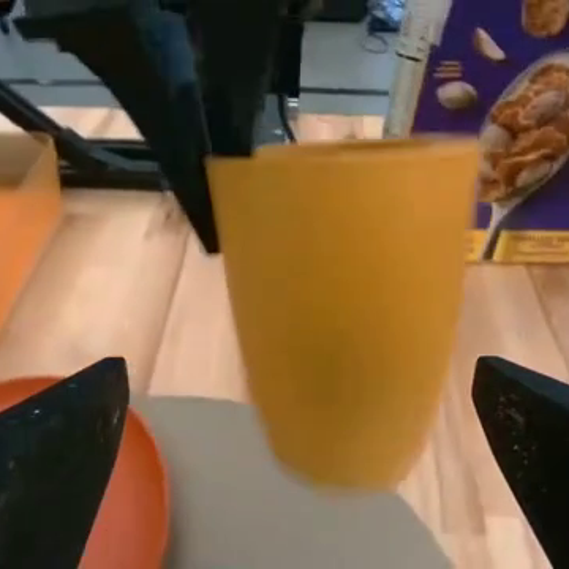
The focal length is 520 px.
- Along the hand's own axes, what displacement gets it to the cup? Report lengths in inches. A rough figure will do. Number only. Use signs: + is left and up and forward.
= 0, 0, 1
